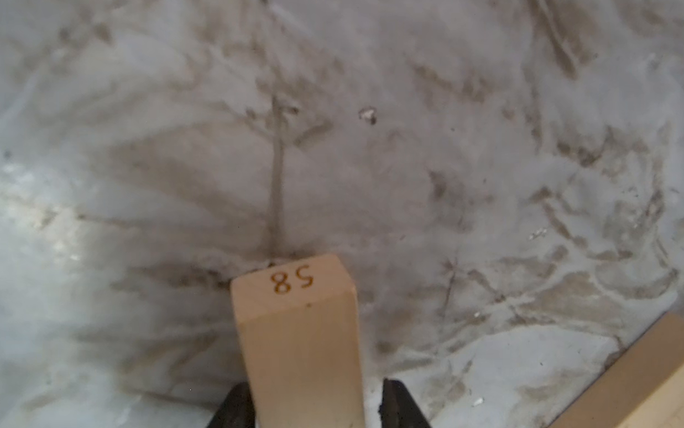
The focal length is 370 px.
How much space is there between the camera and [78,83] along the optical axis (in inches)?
2.33

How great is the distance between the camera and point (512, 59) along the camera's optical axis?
8.7 cm

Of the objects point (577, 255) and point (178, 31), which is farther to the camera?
point (577, 255)

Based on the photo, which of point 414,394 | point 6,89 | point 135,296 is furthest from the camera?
point 414,394

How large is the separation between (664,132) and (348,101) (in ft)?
0.324

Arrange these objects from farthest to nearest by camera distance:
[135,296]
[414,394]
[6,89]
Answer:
[414,394] > [135,296] > [6,89]

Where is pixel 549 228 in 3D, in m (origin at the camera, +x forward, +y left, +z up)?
(0.113, -0.060, -0.004)

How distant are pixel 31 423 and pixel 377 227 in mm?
87

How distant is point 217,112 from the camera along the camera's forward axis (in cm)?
6.9

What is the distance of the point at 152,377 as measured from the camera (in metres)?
0.086

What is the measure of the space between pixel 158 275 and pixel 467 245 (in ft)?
0.252

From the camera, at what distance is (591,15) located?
8.9cm

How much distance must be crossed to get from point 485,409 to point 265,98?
0.124 meters

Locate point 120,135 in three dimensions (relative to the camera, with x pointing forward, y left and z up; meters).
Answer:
(0.064, 0.040, 0.013)

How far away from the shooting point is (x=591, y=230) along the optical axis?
11.9cm

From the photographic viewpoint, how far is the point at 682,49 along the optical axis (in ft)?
0.339

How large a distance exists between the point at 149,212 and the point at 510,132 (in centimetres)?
8.4

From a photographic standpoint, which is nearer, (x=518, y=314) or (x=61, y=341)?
(x=61, y=341)

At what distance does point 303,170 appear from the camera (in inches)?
3.12

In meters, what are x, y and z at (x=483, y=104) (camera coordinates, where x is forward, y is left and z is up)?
(0.088, -0.033, 0.024)

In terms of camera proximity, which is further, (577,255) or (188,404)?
(577,255)

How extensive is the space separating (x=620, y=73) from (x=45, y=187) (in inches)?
5.20

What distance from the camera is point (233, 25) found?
0.064 m
